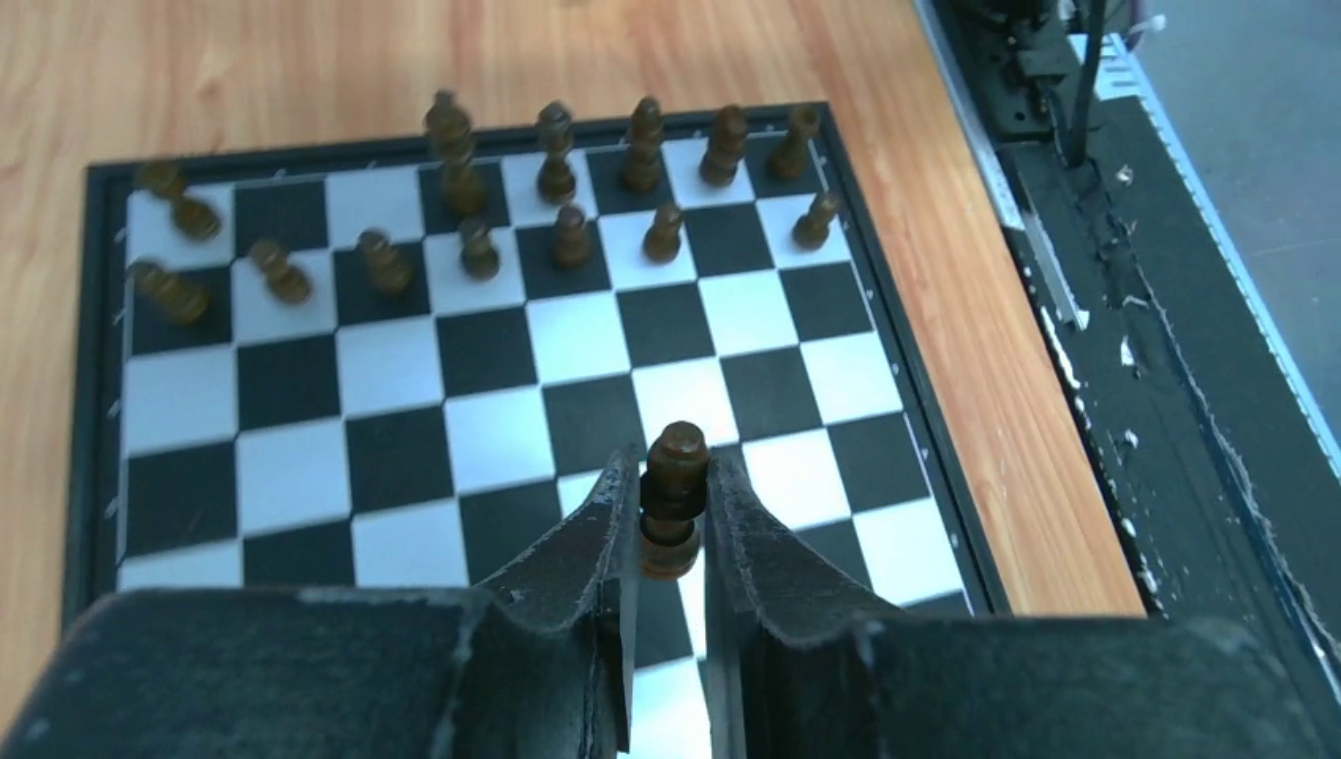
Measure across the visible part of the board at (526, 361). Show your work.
Real size ~ 31.6 cm
Edges: (79, 365), (919, 359)
Apparent size = sqrt((919 - 79)**2 + (365 - 359)**2) = 840 px
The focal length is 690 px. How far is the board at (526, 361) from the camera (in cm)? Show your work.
Depth = focal length * real size / apparent size = 690 * 31.6 / 840 = 26.0 cm
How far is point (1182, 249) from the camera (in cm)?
35.8
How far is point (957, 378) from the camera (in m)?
0.314
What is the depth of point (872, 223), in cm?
30.9
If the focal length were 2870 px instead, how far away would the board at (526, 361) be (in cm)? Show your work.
Depth = focal length * real size / apparent size = 2870 * 31.6 / 840 = 108.0 cm
